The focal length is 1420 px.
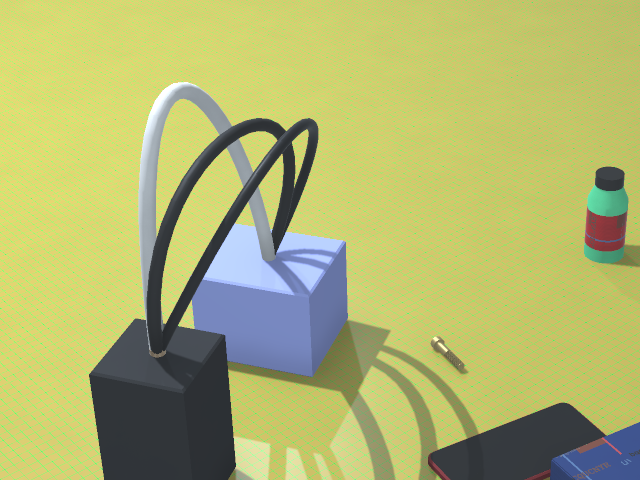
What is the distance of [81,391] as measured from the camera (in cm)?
135.7

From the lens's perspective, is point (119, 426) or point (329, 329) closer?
point (119, 426)

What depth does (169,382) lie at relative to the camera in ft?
3.683

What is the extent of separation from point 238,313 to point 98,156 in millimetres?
495

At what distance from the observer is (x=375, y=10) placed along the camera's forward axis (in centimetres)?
215.1

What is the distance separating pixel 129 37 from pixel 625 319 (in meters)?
0.964

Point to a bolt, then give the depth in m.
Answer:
[447, 352], 1.376 m

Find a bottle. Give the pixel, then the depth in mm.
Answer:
[606, 217], 1491 mm

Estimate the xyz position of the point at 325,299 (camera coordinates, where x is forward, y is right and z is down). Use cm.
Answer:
(136.3, 0.5, 5.7)

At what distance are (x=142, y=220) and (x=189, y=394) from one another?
0.469ft

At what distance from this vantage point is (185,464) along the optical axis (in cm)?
115.2

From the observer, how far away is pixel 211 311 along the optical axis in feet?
4.474

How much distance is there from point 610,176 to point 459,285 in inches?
7.63

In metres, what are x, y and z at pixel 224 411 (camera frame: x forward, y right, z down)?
(1.204, -0.081, 0.145)

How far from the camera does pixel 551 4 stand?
2148 millimetres

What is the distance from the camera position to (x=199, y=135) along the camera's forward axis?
1.812 m

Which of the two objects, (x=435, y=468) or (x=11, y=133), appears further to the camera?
(x=11, y=133)

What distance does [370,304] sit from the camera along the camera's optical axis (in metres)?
1.468

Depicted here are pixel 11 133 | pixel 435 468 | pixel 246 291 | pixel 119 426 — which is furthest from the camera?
pixel 11 133
